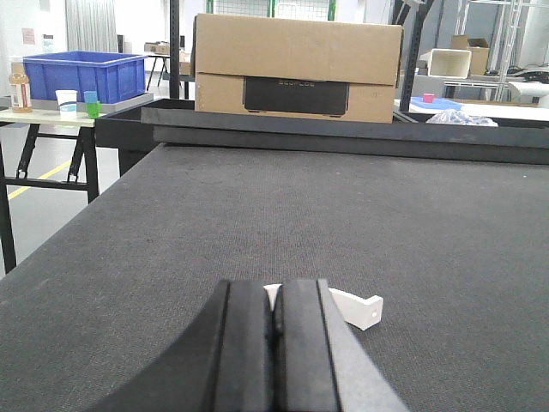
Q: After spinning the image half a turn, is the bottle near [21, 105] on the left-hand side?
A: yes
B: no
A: B
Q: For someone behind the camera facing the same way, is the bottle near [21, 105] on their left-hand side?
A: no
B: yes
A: B
